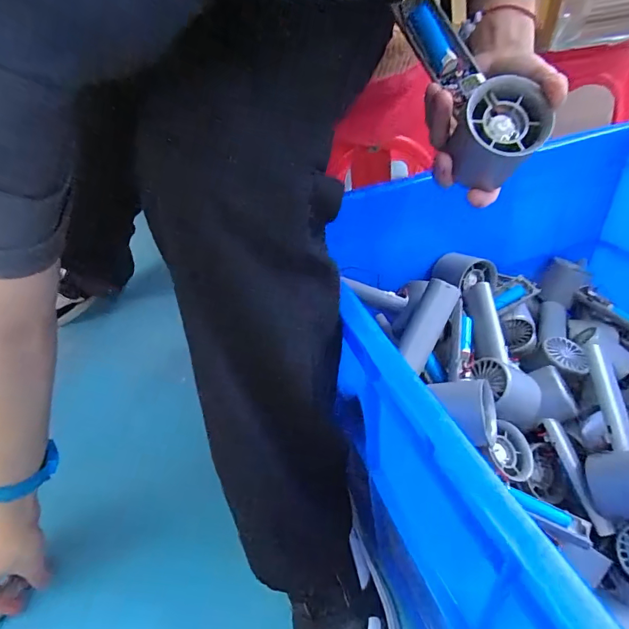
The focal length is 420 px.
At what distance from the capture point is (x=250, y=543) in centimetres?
39.4

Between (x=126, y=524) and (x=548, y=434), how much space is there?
2.075 ft

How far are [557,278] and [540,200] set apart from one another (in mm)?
108

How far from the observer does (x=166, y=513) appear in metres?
0.693

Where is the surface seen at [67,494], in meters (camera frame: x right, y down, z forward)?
(-0.392, 0.286, 0.655)

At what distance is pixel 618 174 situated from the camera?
562 millimetres

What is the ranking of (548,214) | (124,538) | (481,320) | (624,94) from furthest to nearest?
(624,94) > (124,538) > (548,214) > (481,320)

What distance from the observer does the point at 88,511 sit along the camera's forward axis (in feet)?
2.151

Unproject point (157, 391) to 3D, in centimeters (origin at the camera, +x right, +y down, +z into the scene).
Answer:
(-29.0, 14.4, 77.3)

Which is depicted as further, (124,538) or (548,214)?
(124,538)

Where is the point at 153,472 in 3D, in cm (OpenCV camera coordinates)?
(-28.0, 27.4, 71.9)

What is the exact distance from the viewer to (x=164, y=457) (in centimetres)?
73.3

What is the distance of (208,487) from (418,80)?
698mm

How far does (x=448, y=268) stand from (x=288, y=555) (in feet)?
1.169

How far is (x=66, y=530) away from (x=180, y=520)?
166 mm

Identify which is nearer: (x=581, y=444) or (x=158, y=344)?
(x=581, y=444)

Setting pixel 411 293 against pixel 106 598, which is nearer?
pixel 411 293

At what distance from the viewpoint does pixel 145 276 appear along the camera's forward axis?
2.691 feet

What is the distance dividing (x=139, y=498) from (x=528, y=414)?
24.16 inches

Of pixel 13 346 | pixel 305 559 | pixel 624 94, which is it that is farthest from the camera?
pixel 624 94

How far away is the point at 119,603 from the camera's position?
0.607m

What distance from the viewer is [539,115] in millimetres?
284

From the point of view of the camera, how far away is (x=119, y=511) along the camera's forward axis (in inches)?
26.49
